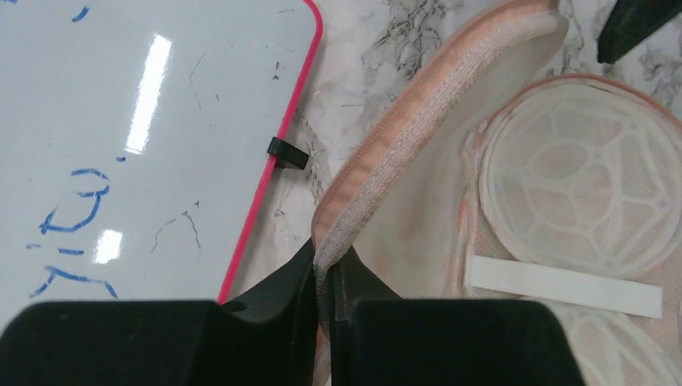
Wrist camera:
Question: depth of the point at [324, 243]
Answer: Approximately 0.104 m.

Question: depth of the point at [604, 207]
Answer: Approximately 0.271 m.

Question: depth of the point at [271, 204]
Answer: Approximately 0.280 m.

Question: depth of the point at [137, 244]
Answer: Approximately 0.214 m.

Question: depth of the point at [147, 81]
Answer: Approximately 0.222 m.

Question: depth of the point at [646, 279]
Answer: Approximately 0.249 m.

